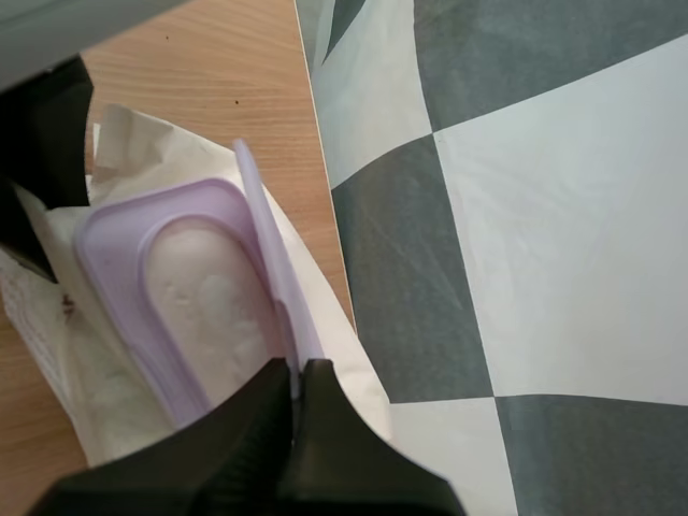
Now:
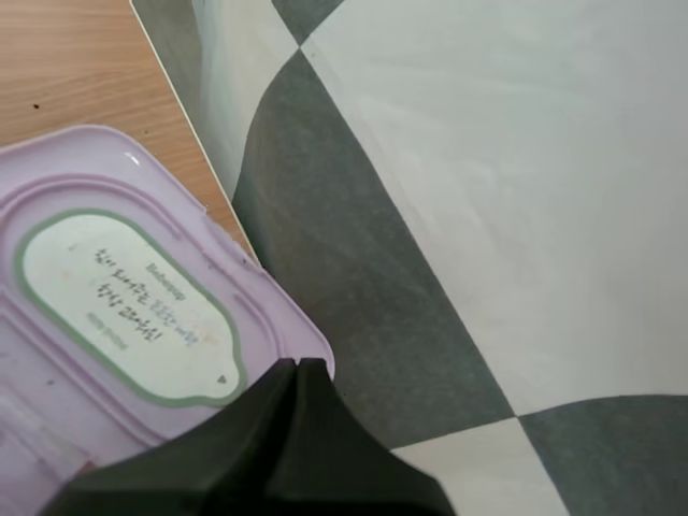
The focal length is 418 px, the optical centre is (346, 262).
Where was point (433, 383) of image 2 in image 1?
[446, 365]
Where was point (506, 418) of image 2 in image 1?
[487, 396]
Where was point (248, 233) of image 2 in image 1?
[339, 230]
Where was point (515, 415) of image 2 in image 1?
[493, 395]
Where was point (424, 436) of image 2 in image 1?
[427, 399]
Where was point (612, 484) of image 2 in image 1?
[540, 444]
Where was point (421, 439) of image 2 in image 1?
[425, 400]
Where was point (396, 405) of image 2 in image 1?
[414, 374]
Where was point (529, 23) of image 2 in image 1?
[576, 183]
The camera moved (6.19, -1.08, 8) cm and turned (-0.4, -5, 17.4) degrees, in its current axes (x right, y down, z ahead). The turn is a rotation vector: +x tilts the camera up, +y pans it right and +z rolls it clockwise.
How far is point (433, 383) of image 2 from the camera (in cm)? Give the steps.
Same point in image 1: (446, 365)
Lens distortion: small
Corrected for the turn = (446, 365) rotated by (0.4, 5, -17.4) degrees = (512, 324)
Shift in x = 512 - 433 = 79 px
Pixels from centre = 512 - 346 = 166 px
Depth = (focal length * move right - pixels from centre * move ahead) / shift = (418 * 6.19 - 166 * 8) / 79 = (2587.42 - 1328) / 79 = 1259.42 / 79 = 15.9 cm
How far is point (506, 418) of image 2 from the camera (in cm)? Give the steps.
Same point in image 1: (487, 396)
Lens distortion: small
Corrected for the turn = (487, 396) rotated by (0.4, 5, -17.4) degrees = (563, 342)
Shift in y = 342 - 418 = -76 px
Pixels from centre = 342 - 262 = 80 px
Depth = (focal length * move down - pixels from centre * move ahead) / shift = (418 * (-1.08) - 80 * 8) / (-76) = (-451.44 - 640) / (-76) = -1091.44 / (-76) = 14.4 cm
